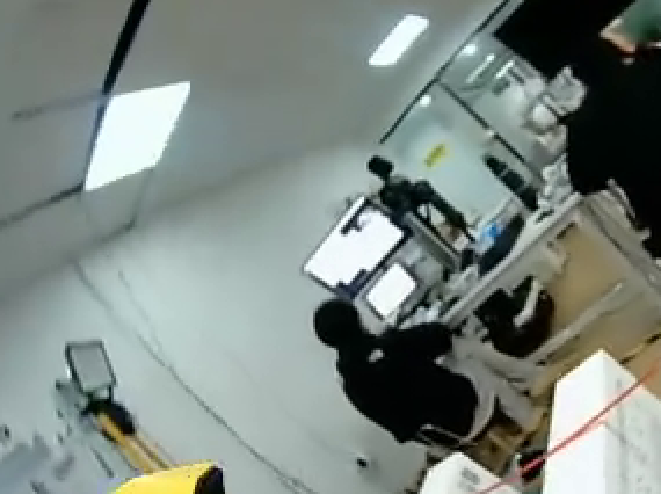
Q1. Estimate how far from the lens the surface at [304, 189] is.
A. 230 cm B. 496 cm
A1. B

Q2. For the surface at [228, 52] and the surface at [274, 56], whose distance to the camera is larger?
A. the surface at [274, 56] B. the surface at [228, 52]
A2. A

Q3. Tell me how much more distant the surface at [495, 175] is than the surface at [114, 156].
A. 248 cm B. 152 cm
A3. A

Q4. what depth is the surface at [182, 84] at
A. 142 cm B. 260 cm
A4. B

Q5. Estimate the distance that separates the surface at [114, 156] and the surface at [495, 175].
A. 620 cm B. 984 cm C. 390 cm D. 246 cm
A5. C

